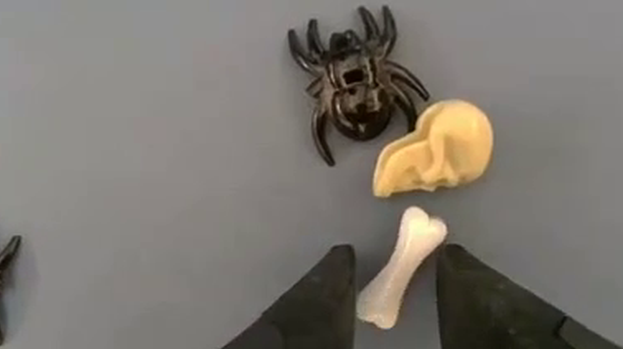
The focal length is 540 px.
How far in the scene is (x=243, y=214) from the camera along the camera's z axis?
11.2 cm

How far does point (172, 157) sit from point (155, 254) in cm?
2.1

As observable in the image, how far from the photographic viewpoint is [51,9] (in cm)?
11.7

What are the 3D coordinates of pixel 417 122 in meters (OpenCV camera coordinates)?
(0.021, -0.010, 0.105)

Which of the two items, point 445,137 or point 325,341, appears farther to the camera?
point 445,137

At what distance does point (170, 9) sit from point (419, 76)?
5.4 cm

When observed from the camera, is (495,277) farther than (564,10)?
No

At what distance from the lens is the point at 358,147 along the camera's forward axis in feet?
0.360

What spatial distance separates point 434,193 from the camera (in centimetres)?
10.8

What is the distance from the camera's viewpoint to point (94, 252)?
11.5cm

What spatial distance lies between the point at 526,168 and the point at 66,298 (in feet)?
0.329

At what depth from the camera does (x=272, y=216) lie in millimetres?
111

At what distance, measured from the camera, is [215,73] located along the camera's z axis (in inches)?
4.46

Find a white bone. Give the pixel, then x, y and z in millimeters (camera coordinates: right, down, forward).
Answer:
(399, 270), at (17, 19, 104)

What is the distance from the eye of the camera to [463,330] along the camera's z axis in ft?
0.272

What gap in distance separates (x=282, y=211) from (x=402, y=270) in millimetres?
27

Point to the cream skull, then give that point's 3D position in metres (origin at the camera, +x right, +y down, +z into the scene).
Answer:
(439, 152), at (0.023, -0.004, 0.096)

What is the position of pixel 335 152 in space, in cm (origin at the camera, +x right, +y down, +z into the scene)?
(0.5, -0.5, 11.0)
